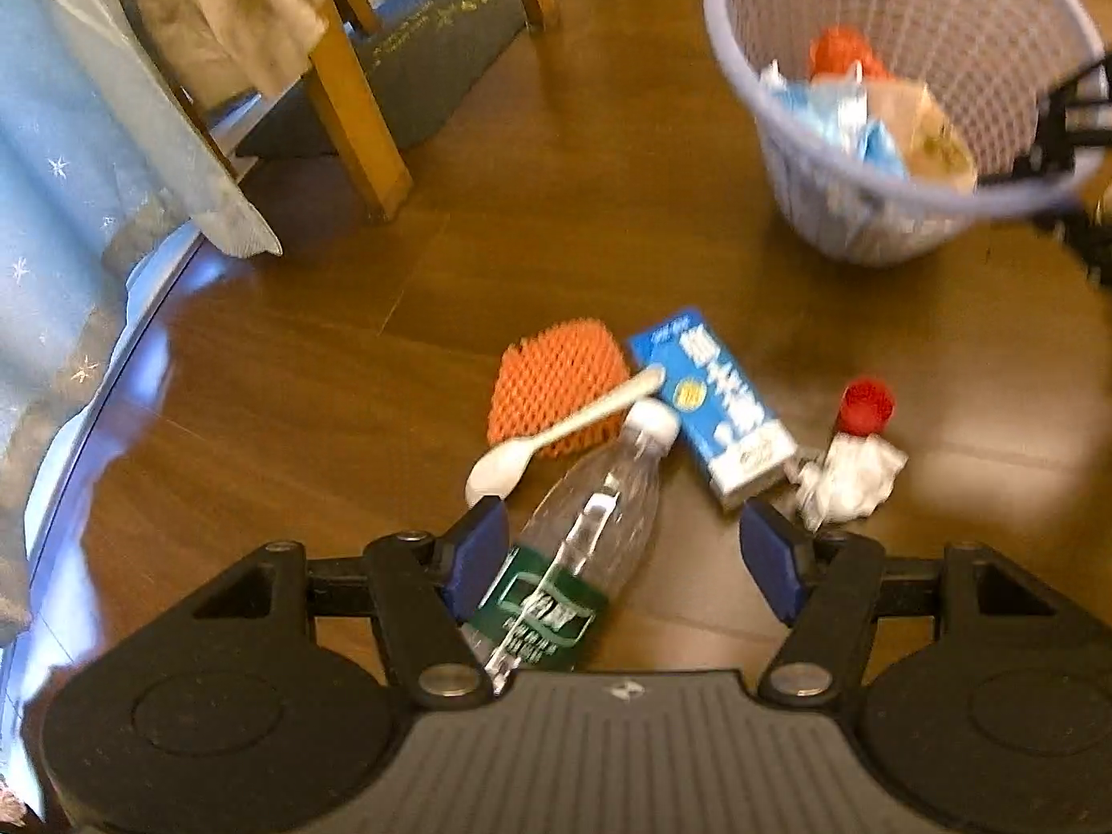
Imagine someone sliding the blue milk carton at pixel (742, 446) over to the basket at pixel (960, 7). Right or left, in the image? right
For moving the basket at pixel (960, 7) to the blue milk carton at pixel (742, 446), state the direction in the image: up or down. down
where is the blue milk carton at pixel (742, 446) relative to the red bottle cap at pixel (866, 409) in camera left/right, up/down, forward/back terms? 8.8 cm to the left, 1.7 cm down and 3.1 cm back
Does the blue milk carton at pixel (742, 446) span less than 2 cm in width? nope
